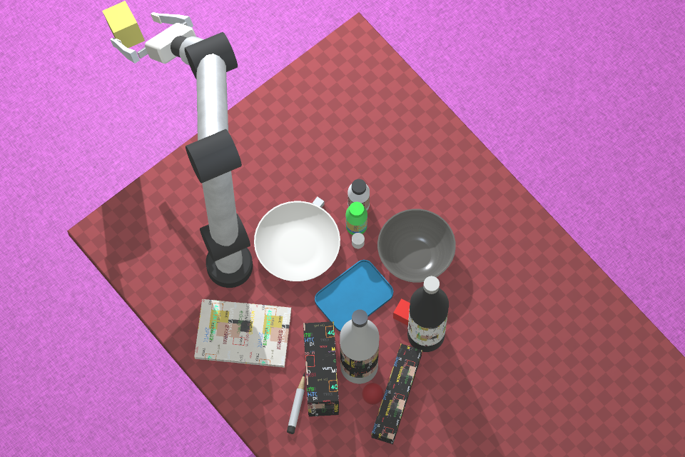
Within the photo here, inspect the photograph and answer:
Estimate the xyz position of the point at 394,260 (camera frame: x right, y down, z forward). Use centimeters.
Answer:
(10.8, 6.7, 414.7)

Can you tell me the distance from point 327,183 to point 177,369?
0.788 meters

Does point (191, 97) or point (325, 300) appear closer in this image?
point (325, 300)

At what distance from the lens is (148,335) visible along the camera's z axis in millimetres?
4806

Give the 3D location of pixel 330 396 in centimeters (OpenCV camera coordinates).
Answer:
(-2.4, 32.9, 394.9)

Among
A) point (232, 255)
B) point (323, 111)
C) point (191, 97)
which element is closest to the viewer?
point (232, 255)

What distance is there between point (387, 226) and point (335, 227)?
0.108m

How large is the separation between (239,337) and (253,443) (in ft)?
0.723

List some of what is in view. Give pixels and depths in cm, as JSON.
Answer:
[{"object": "block", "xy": [123, 24], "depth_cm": 401.3}, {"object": "bowl", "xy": [297, 240], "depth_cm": 416.9}]

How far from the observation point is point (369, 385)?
4018mm

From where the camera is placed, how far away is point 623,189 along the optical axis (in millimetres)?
4940

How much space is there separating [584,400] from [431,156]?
0.613 metres

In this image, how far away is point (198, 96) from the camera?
145.65 inches

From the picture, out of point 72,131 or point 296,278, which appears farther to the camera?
point 72,131

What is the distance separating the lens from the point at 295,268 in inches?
163.21

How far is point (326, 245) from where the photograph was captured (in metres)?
4.159

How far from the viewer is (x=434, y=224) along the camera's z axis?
415.1cm

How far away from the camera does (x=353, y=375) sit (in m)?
4.012
